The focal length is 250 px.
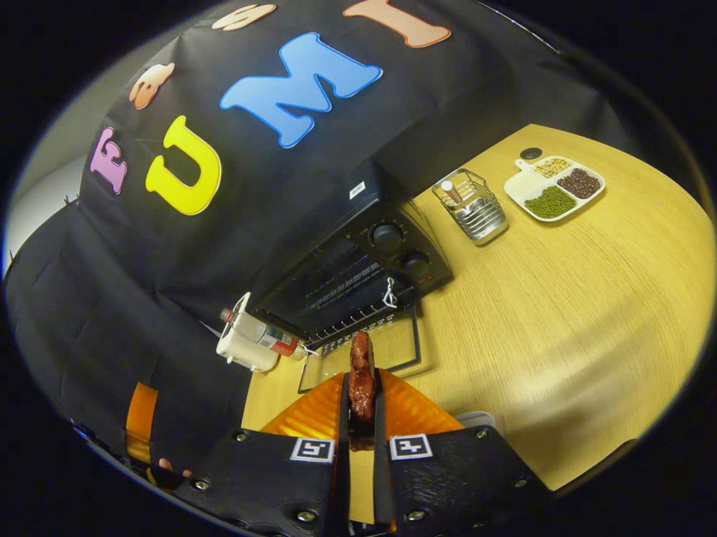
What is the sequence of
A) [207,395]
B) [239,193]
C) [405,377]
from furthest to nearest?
[207,395] > [239,193] > [405,377]

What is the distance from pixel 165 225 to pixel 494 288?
94.4 cm

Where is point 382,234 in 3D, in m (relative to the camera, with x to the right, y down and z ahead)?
(0.028, -0.046, 0.282)

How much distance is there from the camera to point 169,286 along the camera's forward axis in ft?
2.421

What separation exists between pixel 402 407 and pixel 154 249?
989 mm

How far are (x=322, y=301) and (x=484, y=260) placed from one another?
0.331 metres

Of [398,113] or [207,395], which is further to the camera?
[207,395]

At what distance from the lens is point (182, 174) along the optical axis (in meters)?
0.544

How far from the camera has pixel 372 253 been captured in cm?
31.8

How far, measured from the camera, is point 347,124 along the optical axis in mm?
483

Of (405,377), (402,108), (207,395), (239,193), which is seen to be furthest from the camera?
(207,395)

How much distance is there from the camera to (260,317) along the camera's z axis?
1.338 feet

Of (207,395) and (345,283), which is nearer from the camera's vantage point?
(345,283)

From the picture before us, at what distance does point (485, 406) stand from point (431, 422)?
0.176 metres

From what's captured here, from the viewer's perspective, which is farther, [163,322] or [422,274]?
[163,322]

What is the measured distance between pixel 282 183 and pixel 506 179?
0.550m

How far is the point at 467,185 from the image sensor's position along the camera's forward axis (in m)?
0.340

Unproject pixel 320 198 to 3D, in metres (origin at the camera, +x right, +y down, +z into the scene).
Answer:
(-0.105, -0.221, 0.629)

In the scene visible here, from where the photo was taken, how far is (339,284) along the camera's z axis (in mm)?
482

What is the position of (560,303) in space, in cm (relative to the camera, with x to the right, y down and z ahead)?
(22.1, 4.1, 19.0)

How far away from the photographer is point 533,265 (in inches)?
9.63

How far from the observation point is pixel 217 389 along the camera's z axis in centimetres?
92.1

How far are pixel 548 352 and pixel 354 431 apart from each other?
0.212m
